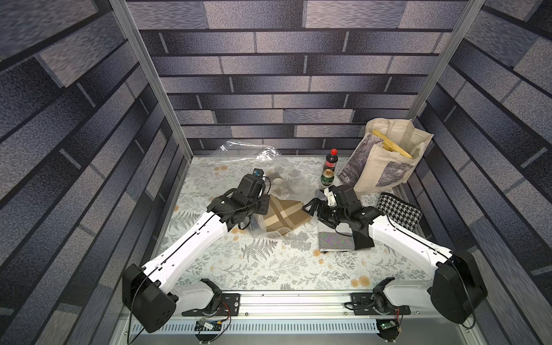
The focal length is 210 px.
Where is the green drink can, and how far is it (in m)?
(327, 176), 1.005 m
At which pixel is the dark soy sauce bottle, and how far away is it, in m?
(331, 162), 1.081 m
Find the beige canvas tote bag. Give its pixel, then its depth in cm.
(391, 148), 92.1 cm
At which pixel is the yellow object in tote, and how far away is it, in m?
(386, 143), 0.933 m
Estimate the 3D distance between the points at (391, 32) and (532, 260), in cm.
84.7
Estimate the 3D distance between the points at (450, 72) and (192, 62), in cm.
104.2
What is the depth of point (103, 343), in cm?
66.4
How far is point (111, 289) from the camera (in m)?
0.70
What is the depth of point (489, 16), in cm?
67.2
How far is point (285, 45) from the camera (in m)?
0.83
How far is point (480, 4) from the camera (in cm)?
69.5
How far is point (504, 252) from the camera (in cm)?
62.6
